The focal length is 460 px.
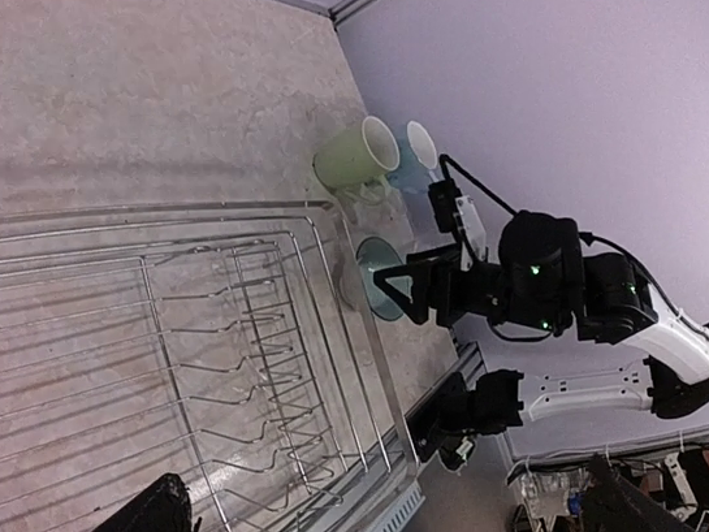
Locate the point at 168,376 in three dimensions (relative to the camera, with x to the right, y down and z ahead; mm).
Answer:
(-172, 101, 393)

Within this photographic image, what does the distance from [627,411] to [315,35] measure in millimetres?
896

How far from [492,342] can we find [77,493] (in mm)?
766

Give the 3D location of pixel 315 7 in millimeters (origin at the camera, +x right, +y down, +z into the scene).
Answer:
(-82, -508, 805)

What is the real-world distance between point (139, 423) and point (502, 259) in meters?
0.355

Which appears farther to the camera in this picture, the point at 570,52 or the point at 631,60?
the point at 570,52

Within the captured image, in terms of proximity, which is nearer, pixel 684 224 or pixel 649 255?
pixel 684 224

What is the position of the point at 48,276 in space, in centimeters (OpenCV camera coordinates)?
(-25.7, 0.8, 32.8)

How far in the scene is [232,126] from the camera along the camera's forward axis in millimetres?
540

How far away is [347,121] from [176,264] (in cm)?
43.2

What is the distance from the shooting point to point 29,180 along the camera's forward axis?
33.0cm

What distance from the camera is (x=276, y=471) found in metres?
0.450

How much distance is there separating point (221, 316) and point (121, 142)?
0.680ft

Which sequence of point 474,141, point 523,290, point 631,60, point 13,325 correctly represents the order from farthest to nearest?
point 474,141 > point 631,60 > point 523,290 > point 13,325

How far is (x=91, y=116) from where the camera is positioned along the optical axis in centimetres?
39.1

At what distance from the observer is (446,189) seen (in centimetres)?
46.0

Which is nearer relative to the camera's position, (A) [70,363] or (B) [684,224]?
(A) [70,363]

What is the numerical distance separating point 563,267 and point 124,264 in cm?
39.3

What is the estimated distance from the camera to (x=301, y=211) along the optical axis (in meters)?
0.598

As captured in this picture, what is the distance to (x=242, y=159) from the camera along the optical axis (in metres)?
0.543

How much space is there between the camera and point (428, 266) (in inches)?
18.55

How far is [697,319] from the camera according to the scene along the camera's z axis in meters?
0.619

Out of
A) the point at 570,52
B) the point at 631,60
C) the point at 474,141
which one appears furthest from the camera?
the point at 474,141
